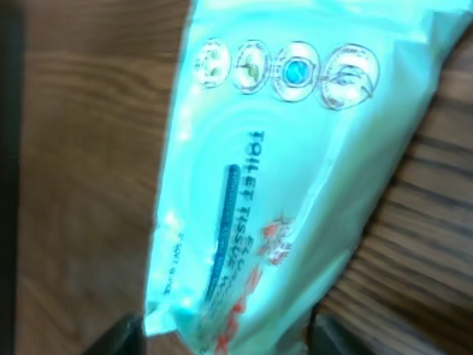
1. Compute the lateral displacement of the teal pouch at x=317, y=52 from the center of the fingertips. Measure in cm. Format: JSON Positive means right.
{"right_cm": 2.1}
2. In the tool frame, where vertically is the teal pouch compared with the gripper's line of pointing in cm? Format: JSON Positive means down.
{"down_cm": -6.3}
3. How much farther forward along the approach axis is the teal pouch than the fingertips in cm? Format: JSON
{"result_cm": 2.6}
